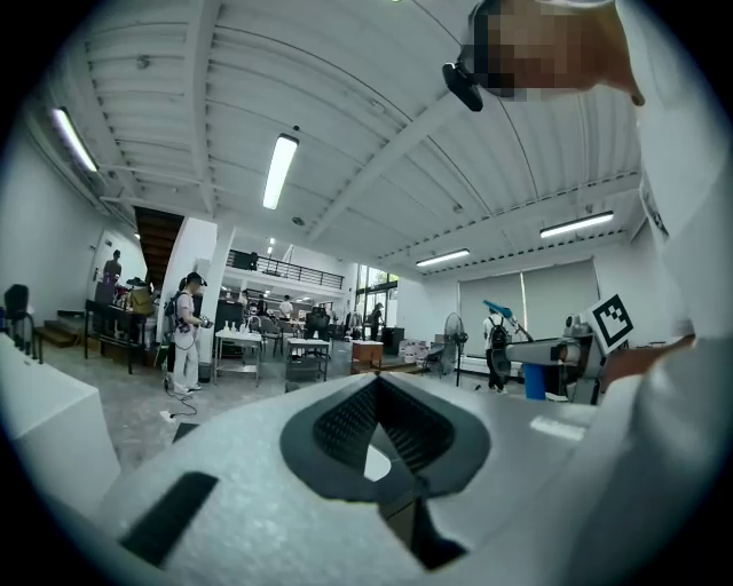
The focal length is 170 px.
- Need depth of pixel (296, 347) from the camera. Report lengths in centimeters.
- 272.0 cm from the camera.
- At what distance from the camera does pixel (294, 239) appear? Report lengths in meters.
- 3.239 m from the camera.
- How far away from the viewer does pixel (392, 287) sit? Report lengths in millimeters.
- About 5217 mm.
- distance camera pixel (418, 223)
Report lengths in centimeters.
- It's about 278.8 cm away.
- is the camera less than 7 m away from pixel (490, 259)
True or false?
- True.
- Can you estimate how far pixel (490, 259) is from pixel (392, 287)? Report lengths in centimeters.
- About 284.2 cm.
